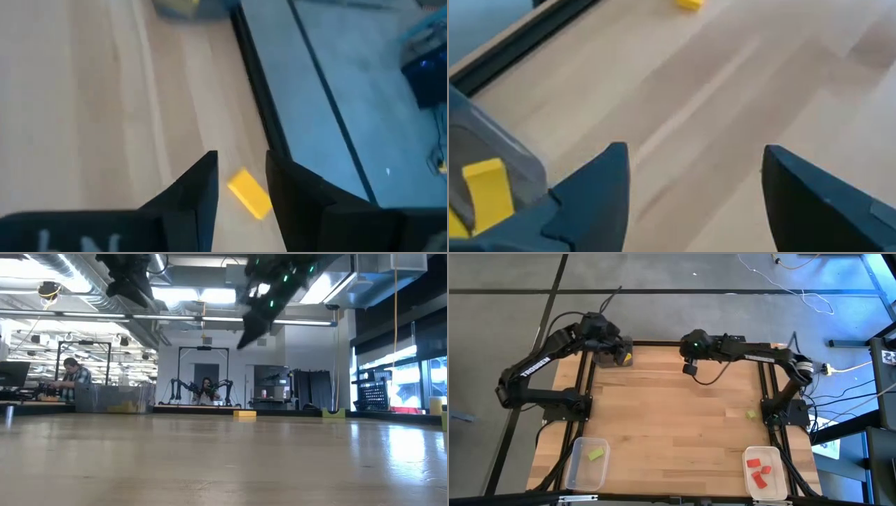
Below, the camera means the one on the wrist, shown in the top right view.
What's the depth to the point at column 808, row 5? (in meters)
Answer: 0.487 m
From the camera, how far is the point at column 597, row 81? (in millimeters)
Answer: 404 mm
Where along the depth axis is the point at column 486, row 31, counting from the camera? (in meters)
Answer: 1.275 m
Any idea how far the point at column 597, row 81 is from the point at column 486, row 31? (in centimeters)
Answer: 105.3 cm
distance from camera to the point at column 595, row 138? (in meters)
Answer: 0.387 m
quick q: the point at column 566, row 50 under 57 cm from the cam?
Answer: yes
